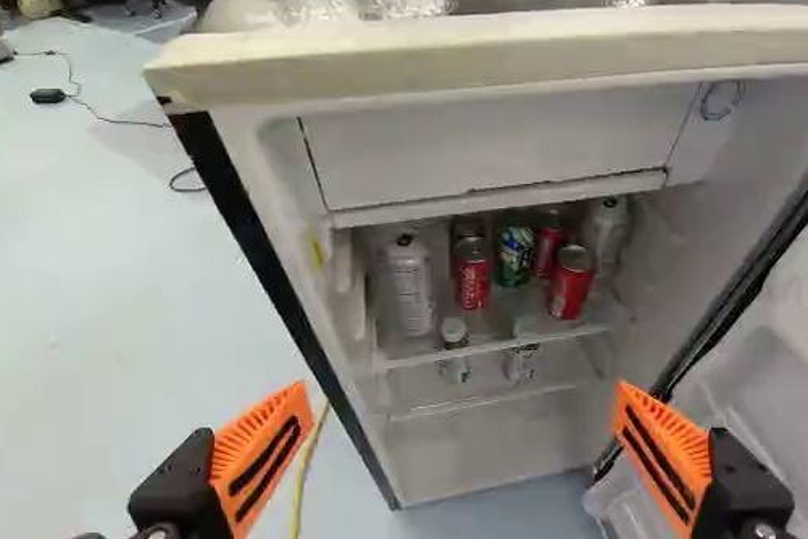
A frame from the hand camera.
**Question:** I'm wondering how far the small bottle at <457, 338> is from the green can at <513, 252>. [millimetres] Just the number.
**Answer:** 159

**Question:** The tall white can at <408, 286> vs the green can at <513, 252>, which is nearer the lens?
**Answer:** tall white can

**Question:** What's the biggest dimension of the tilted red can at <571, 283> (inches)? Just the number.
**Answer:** 4.2

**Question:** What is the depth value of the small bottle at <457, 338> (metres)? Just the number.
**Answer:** 0.605

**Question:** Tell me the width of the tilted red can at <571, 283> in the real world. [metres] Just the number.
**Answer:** 0.052

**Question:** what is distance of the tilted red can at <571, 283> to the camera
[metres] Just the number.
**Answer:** 0.524

